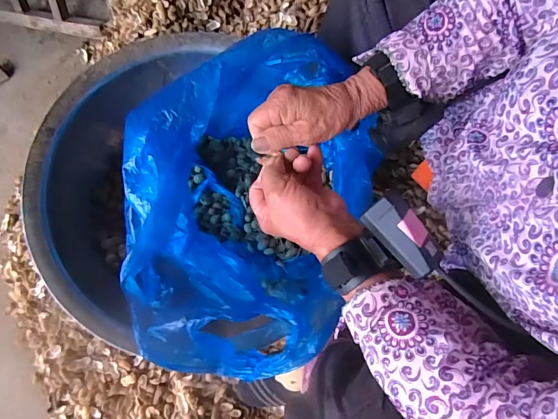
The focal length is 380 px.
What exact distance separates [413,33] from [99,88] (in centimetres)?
43.9

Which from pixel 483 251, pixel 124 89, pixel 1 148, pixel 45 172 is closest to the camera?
pixel 483 251

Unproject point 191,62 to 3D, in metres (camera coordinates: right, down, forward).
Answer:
(-0.137, -0.229, 0.595)

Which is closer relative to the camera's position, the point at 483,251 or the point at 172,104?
the point at 483,251

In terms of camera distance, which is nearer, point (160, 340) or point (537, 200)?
point (537, 200)

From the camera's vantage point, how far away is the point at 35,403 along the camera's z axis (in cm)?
72.1

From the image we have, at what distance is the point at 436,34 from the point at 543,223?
0.660ft

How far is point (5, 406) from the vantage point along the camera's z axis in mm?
712

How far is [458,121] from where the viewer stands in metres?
0.48

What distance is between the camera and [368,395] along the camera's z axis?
303mm

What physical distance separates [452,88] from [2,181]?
0.87 metres

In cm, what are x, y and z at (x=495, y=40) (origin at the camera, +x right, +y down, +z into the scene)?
(19.6, -15.3, 35.3)

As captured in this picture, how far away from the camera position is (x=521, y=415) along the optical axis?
0.23m

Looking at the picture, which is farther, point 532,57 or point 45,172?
point 45,172

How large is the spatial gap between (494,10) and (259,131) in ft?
0.76

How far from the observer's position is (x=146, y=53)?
56.1cm

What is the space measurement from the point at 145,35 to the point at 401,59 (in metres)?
0.58

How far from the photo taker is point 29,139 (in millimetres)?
827

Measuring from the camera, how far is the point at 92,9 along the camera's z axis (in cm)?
89.2

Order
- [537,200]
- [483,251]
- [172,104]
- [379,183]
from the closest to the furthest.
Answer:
1. [537,200]
2. [483,251]
3. [172,104]
4. [379,183]

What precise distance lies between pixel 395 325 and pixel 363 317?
0.080 ft

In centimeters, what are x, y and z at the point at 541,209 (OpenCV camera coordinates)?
(17.6, 0.0, 26.2)

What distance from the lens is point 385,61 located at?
0.38 metres
